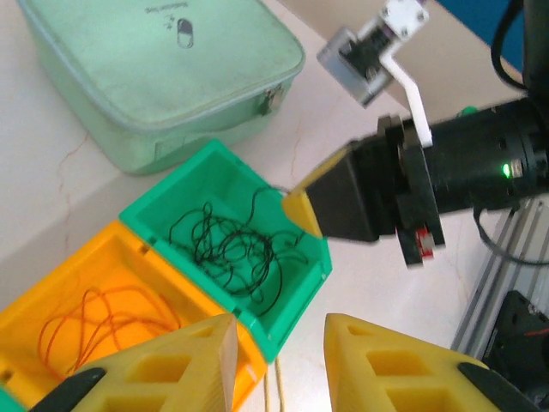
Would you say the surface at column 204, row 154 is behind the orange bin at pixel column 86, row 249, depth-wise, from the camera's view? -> Yep.
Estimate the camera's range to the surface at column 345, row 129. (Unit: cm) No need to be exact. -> 51 cm.
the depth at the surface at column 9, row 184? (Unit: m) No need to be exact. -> 0.33 m.
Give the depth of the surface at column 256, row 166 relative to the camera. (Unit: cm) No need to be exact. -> 43 cm.
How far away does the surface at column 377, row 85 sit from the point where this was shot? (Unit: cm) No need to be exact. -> 18 cm.
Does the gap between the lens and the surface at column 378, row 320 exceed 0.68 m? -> Nope.
